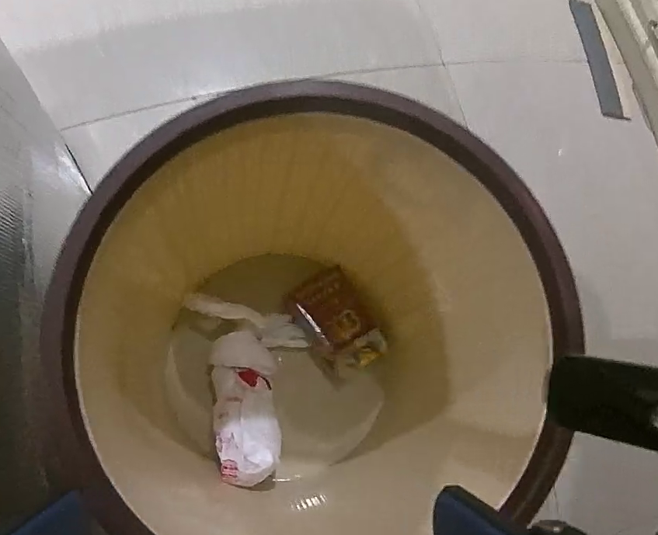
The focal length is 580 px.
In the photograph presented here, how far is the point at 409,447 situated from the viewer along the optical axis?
1.275 feet

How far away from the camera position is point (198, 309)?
0.44m

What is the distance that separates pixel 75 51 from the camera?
77.7 cm

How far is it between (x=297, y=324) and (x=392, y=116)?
9.60 inches

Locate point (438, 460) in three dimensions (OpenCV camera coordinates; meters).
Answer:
(0.070, 0.117, 0.341)

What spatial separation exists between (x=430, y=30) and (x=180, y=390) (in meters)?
0.72

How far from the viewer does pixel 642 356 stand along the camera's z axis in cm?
86.8

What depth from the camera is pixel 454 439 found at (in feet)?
1.12

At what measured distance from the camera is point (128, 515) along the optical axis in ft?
0.73

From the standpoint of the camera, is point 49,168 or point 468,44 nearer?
point 49,168

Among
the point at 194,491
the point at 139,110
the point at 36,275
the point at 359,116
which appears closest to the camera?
the point at 359,116

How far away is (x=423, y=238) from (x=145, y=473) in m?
0.21

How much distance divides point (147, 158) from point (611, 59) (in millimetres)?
1012

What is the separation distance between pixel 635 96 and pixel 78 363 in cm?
107.1

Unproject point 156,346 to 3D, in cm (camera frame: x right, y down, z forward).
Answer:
(-12.5, 5.7, 40.7)

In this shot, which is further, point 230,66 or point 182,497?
point 230,66

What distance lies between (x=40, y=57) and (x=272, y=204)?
638mm

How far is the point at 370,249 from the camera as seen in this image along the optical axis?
0.41 m

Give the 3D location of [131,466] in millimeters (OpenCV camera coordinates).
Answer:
(-98, 98, 264)

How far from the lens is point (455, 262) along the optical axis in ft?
1.12

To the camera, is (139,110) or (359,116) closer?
(359,116)

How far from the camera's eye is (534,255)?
0.27 m

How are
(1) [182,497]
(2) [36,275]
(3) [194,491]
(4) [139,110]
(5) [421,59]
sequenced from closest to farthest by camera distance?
1. (1) [182,497]
2. (3) [194,491]
3. (2) [36,275]
4. (4) [139,110]
5. (5) [421,59]
